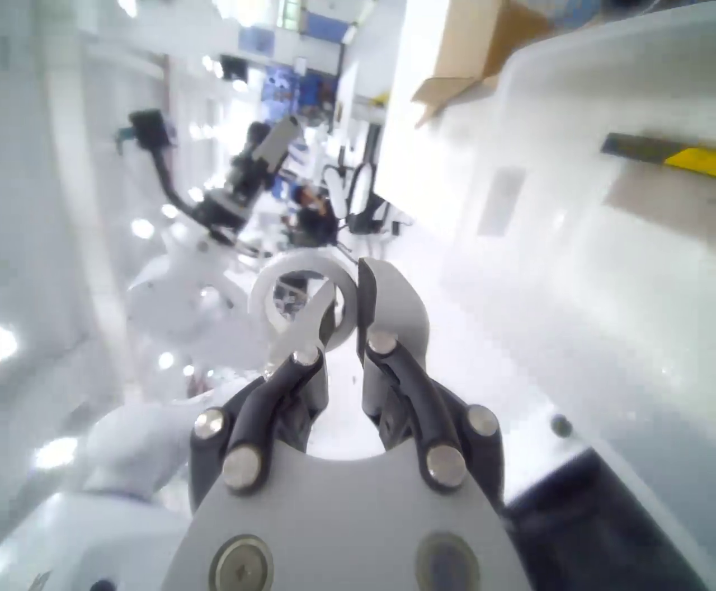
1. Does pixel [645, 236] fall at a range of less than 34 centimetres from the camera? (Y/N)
Y
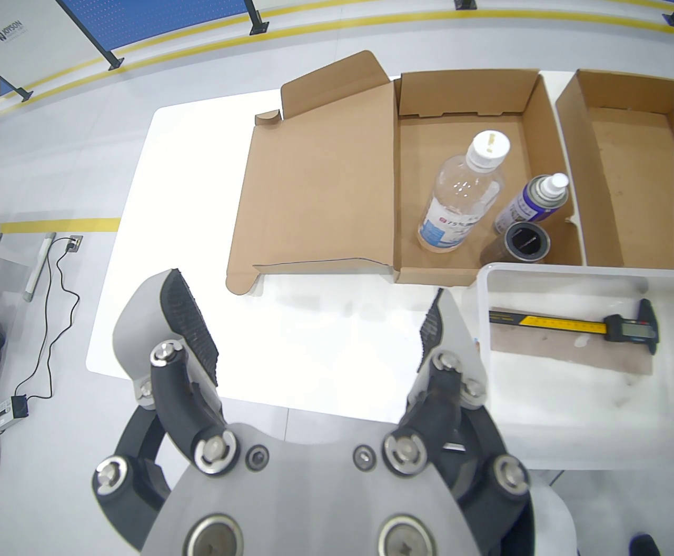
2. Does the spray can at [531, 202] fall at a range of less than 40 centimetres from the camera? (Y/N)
Y
